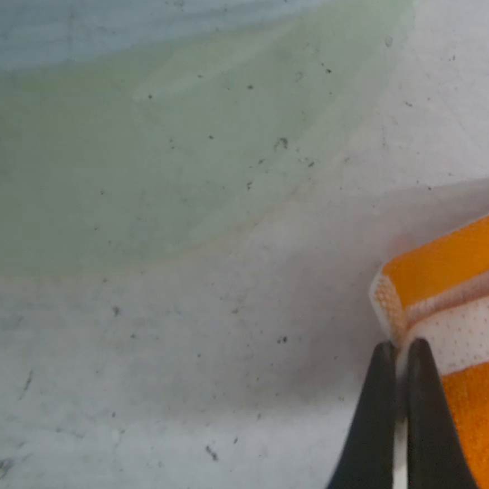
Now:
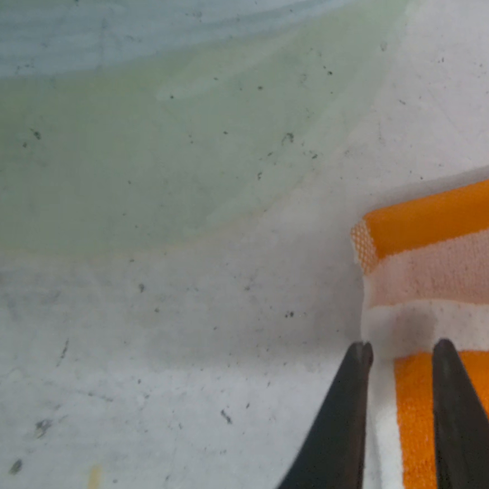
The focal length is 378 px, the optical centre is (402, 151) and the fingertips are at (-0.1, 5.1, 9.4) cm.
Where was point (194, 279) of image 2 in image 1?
[175, 301]
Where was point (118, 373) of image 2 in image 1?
[90, 406]
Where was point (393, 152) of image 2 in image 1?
[398, 159]
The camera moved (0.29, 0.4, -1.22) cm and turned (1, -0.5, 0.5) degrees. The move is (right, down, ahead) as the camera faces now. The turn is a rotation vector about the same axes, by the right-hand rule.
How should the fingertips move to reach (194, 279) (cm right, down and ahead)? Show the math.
In image 1: (175, 301)
Lens distortion: small
Corrected for the turn = (175, 301) rotated by (-1, 0.5, -0.5) degrees = (179, 310)
Shift in y = 310 - 279 = 31 px
Pixels from centre = 310 - 151 = 159 px
Depth = (focal length * move down - pixels from centre * move ahead) / shift = (378 * 0.4 - 159 * (-1.22)) / 31 = (151.2 - (-193.98)) / 31 = 345.18 / 31 = 11.1 cm
Right of the camera ~ -6.1 cm
Down from the camera ~ 3.5 cm
From the fingertips = (right, down, depth) - fingertips = (-6.1, 3.5, 11.1) - (-0.1, 5.1, 9.4) = (-6.0, -1.6, 1.7) cm
Is that point where the fingertips would close? no
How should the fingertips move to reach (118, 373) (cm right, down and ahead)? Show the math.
In image 1: (90, 406)
Lens distortion: small
Corrected for the turn = (90, 406) rotated by (-1, 0.5, -0.5) degrees = (94, 417)
Shift in y = 417 - 373 = 44 px
Pixels from centre = 417 - 151 = 266 px
Depth = (focal length * move down - pixels from centre * move ahead) / shift = (378 * 0.4 - 266 * (-1.22)) / 44 = (151.2 - (-324.52)) / 44 = 475.72 / 44 = 10.8 cm
Right of the camera ~ -8.1 cm
Down from the camera ~ 6.0 cm
From the fingertips = (right, down, depth) - fingertips = (-8.1, 6.0, 10.8) - (-0.1, 5.1, 9.4) = (-8.0, 0.9, 1.4) cm
Is that point where the fingertips would close? no
